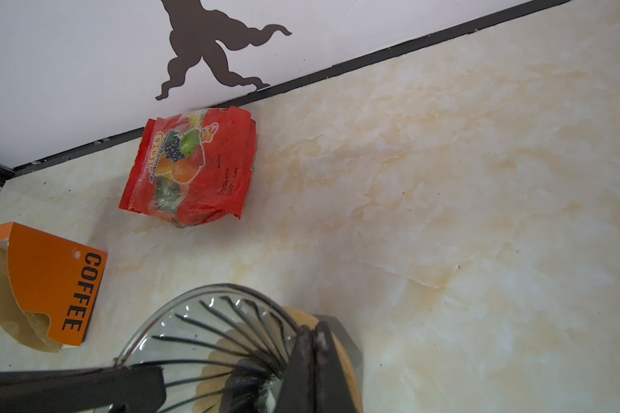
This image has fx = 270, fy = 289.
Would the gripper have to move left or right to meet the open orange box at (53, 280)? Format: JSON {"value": "left"}
